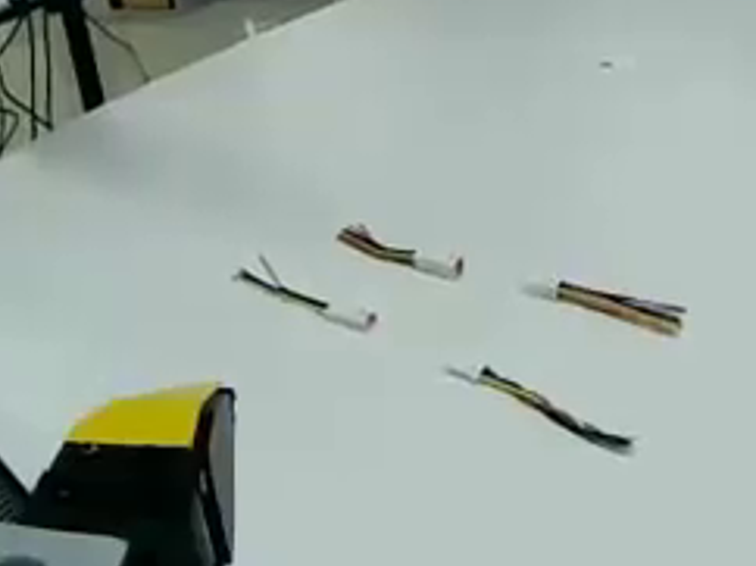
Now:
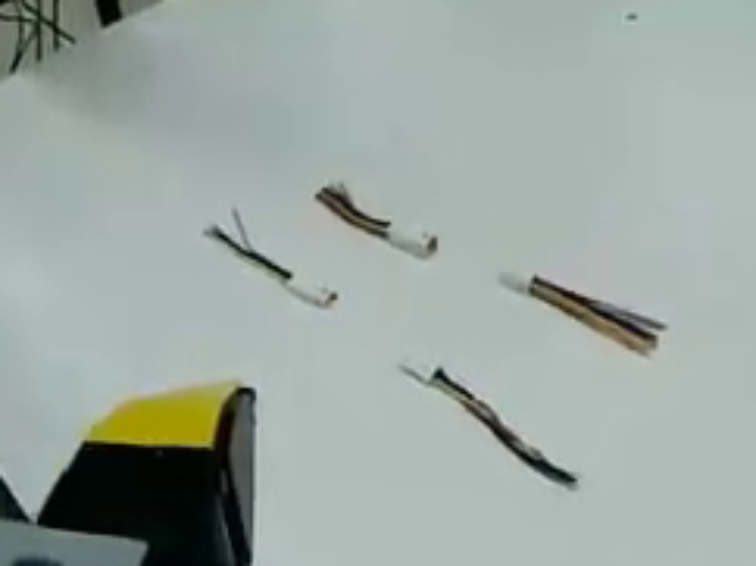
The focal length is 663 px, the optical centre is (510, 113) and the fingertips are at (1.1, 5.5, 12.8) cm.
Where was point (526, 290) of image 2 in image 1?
[552, 295]
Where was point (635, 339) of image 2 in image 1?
[662, 323]
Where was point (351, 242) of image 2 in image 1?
[378, 272]
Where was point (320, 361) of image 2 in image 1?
[366, 373]
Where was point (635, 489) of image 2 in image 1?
[680, 449]
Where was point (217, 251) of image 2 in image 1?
[249, 292]
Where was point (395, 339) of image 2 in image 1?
[437, 348]
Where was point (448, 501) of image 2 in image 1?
[511, 479]
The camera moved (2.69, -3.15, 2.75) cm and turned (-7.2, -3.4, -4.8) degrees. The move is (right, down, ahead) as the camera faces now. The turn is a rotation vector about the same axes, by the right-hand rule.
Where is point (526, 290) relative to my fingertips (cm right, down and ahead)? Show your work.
Same point in image 1: (552, 295)
Lens distortion: small
With the camera's turn undone = (552, 295) rotated by (7.2, 3.4, 4.8) degrees = (578, 213)
Parallax in y = 213 - 290 = -77 px
Pixels from centre = 213 - 113 = 100 px
Depth = (focal length × move down - pixels from centre × move ahead) / parallax = (663 × (-3.15) - 100 × 2.75) / (-77) = (-2088.45 - 275) / (-77) = -2363.45 / (-77) = 30.7 cm
Right of the camera ≈ 0.7 cm
Down from the camera ≈ 8.4 cm
From the fingertips = (right, down, depth) - fingertips = (0.7, 8.4, 30.7) - (1.1, 5.5, 12.8) = (-0.4, 2.9, 17.9) cm
Is that point where the fingertips would close? no
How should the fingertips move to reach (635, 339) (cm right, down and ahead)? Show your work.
Same point in image 1: (662, 323)
Lens distortion: small
With the camera's turn undone = (662, 323) rotated by (7.2, 3.4, 4.8) degrees = (684, 250)
Parallax in y = 250 - 339 = -89 px
Pixels from centre = 250 - 113 = 137 px
Depth = (focal length × move down - pixels from centre × move ahead) / parallax = (663 × (-3.15) - 137 × 2.75) / (-89) = (-2088.45 - 376.75) / (-89) = -2465.2 / (-89) = 27.7 cm
Right of the camera ≈ 5.5 cm
Down from the camera ≈ 10.0 cm
From the fingertips = (right, down, depth) - fingertips = (5.5, 10.0, 27.7) - (1.1, 5.5, 12.8) = (4.4, 4.5, 14.9) cm
Is that point where the fingertips would close? no
